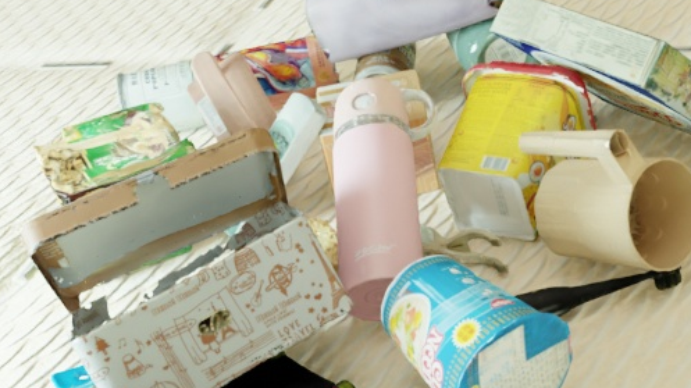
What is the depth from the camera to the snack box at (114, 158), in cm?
108.6
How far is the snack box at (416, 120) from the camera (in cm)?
114.1
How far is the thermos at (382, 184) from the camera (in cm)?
100.6
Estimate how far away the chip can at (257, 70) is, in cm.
128.0
